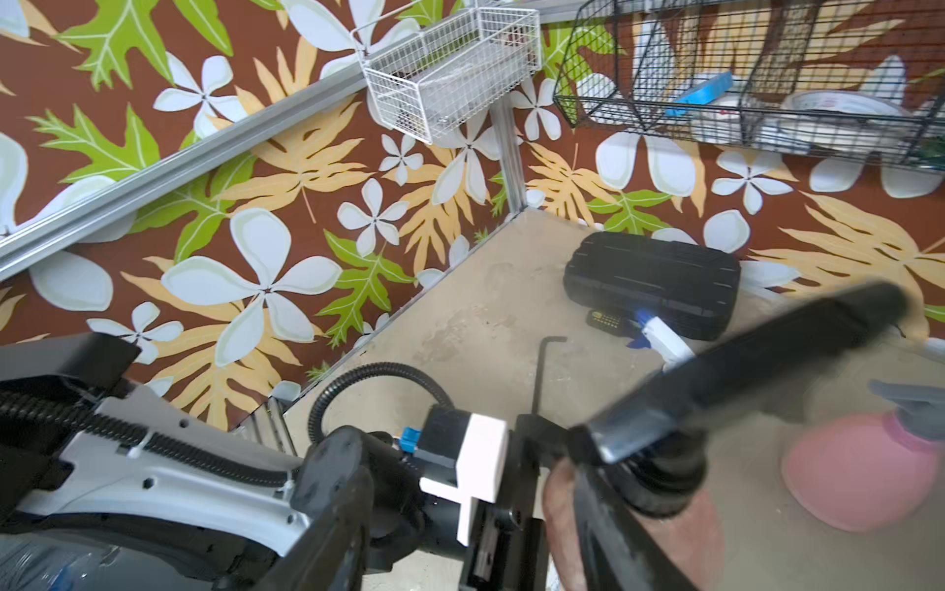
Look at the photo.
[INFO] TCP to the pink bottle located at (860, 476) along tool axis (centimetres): 13.6
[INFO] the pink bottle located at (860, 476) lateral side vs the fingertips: right
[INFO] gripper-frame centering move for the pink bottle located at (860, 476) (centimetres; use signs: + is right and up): [34.4, -17.7]
